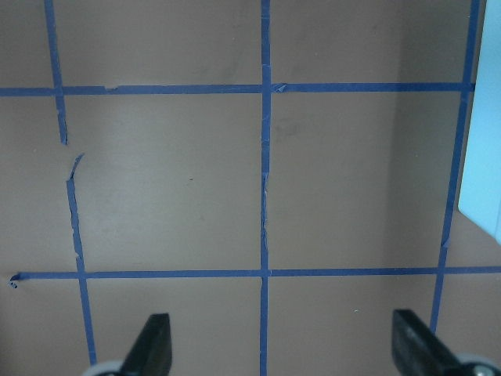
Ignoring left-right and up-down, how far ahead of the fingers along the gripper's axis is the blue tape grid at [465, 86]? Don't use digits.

twenty-nine centimetres

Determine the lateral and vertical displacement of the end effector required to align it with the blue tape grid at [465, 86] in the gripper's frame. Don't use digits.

twenty-four centimetres to the right, fifteen centimetres up

